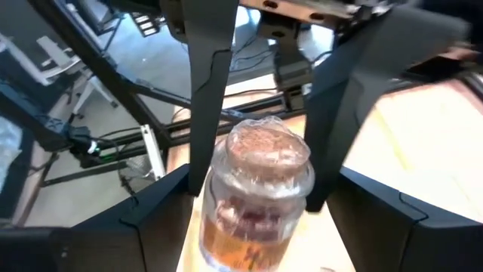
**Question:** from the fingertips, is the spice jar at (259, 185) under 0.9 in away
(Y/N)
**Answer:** N.

